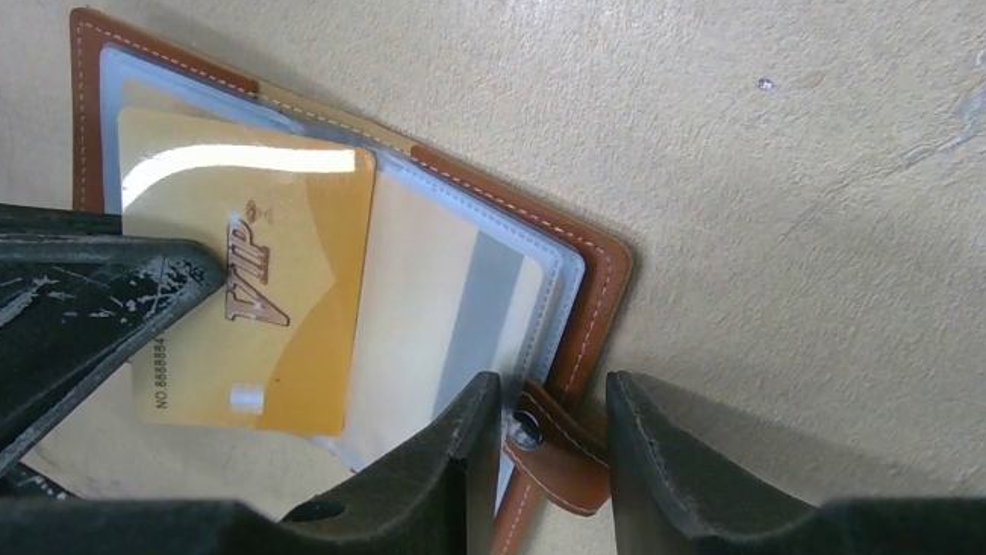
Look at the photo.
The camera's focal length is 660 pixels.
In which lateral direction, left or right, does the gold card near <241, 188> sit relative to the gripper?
left
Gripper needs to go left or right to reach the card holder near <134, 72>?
left
